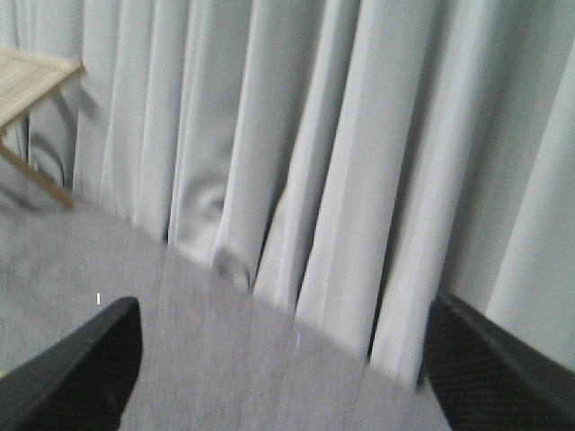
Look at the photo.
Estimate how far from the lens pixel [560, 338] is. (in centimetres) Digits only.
44.5

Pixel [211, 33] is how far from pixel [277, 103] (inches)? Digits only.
6.1

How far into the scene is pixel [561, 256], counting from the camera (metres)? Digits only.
0.434

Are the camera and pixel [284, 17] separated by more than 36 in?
no

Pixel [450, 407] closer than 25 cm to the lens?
yes

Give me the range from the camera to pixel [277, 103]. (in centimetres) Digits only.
63.9

